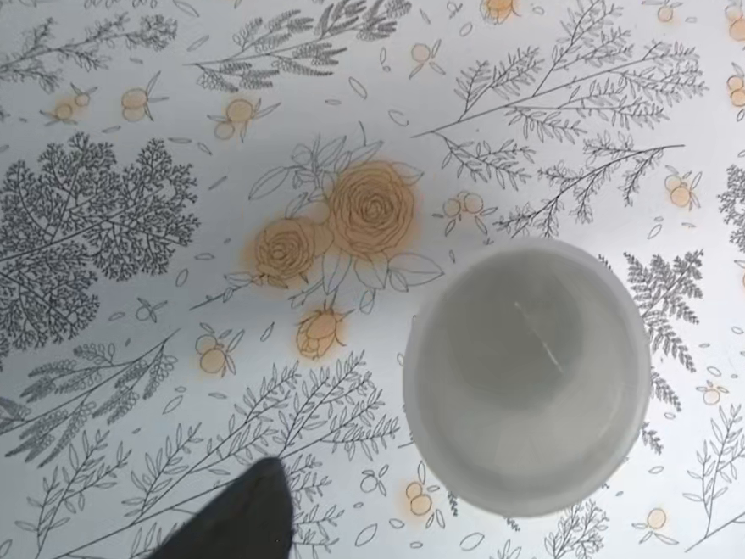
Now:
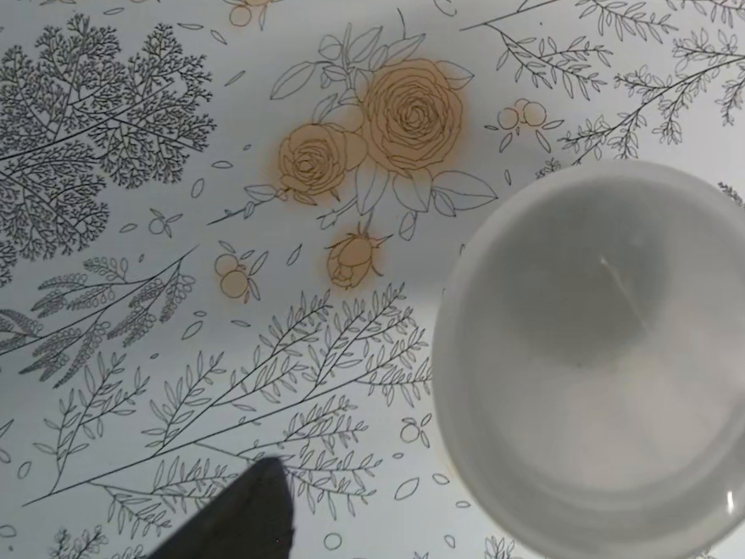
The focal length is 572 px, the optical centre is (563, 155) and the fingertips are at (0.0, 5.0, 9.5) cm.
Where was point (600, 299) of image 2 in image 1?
[527, 353]
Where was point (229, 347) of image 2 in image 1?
[206, 418]
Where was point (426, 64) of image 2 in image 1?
[383, 165]
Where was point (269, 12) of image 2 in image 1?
[249, 127]
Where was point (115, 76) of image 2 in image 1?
[110, 184]
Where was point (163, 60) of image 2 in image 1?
[154, 169]
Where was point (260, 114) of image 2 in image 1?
[239, 212]
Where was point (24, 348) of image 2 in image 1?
[11, 432]
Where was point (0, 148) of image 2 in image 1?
out of view
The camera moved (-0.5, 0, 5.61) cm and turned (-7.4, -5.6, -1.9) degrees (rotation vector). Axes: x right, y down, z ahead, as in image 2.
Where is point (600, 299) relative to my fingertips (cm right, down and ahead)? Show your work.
In image 1: (527, 353)
Lens distortion: small, but non-square pixels can throw off triangulation
Depth ≈ 10.2 cm
Right of the camera ≈ 0.7 cm
Down from the camera ≈ 2.4 cm
From the fingertips = (right, down, depth) − fingertips = (0.7, 2.4, 10.2) − (0.0, 5.0, 9.5) = (0.7, -2.6, 0.7) cm
Between the fingers? no
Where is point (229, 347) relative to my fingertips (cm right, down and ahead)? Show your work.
In image 1: (206, 418)
Lens distortion: small
Without the rotation = (206, 418) rotated by (7.4, 5.6, 1.9) degrees = (287, 312)
Shift in x = 287 − 229 = 58 px
Pixels from centre = 287 − 563 = -276 px
Depth = (focal length × move right − pixels from centre × move ahead) ÷ shift = (572 × (-0.5) − (-276) × 5.61) ÷ 58 = (-286 − (-1548.36)) ÷ 58 = 1262.36 ÷ 58 = 21.8 cm
Right of the camera ≈ -12.8 cm
Down from the camera ≈ 6.8 cm
From the fingertips = (right, down, depth) − fingertips = (-12.8, 6.8, 21.8) − (0.0, 5.0, 9.5) = (-12.8, 1.8, 12.3) cm
Between the fingers? no
